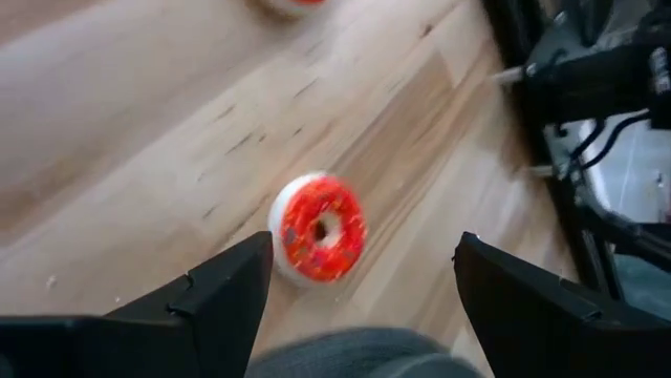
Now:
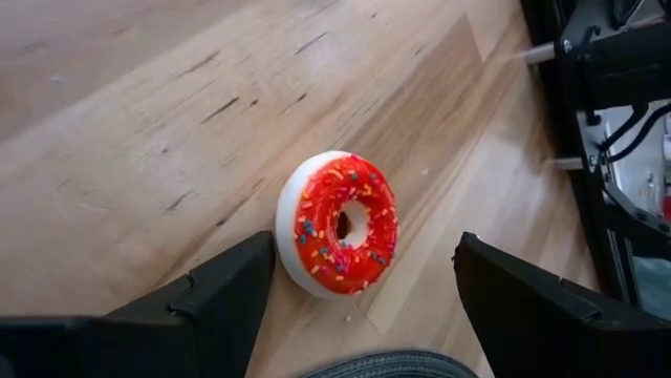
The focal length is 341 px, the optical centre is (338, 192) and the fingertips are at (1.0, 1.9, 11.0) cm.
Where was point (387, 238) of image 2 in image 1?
[355, 239]
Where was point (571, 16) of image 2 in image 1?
[538, 41]
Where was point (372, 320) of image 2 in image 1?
[357, 301]
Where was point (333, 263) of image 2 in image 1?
[312, 259]
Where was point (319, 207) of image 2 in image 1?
[299, 218]
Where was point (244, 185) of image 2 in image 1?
[255, 198]
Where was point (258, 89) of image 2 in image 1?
[265, 128]
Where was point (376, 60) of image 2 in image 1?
[358, 96]
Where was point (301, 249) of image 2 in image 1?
[287, 250]
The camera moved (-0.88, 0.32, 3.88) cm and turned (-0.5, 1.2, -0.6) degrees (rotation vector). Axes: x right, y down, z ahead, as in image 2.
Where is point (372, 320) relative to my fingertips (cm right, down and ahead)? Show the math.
Same point in image 1: (357, 301)
Lens distortion: small
Corrected for the turn = (357, 301) rotated by (0.5, -1.2, 0.6) degrees = (349, 298)
Disparity in x = 349 − 372 = -23 px
Pixels from centre = 349 − 338 = 11 px
Depth = (focal length × move right − pixels from centre × move ahead) / disparity = (341 × (-0.88) − 11 × 3.88) / (-23) = (-300.08 − 42.68) / (-23) = -342.76 / (-23) = 14.9 cm
Right of the camera = (x − centre x) × depth / focal length = (372 − 338) × 14.9 / 341 = 1.5 cm
Down from the camera = (y − centre y) × depth / focal length = (320 − 192) × 14.9 / 341 = 5.6 cm
From the fingertips = (right, down, depth) − fingertips = (1.5, 5.6, 14.9) − (1.0, 1.9, 11.0) = (0.5, 3.7, 3.9) cm
Between the fingers? no
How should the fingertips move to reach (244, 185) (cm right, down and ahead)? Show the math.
Same point in image 1: (255, 198)
Lens distortion: small
Corrected for the turn = (255, 198) rotated by (0.5, -1.2, 0.6) degrees = (247, 194)
Disparity in y = 194 − 185 = 9 px, too small to triangulate
Depth by eye ≈ 10.5 cm
Right of the camera = (x − centre x) × depth / focal length = (244 − 338) × 10.5 / 341 = -2.9 cm
Down from the camera = (y − centre y) × depth / focal length = (185 − 192) × 10.5 / 341 = -0.2 cm
From the fingertips = (right, down, depth) − fingertips = (-2.9, -0.2, 10.5) − (1.0, 1.9, 11.0) = (-3.9, -2.1, -0.5) cm
Between the fingers? no
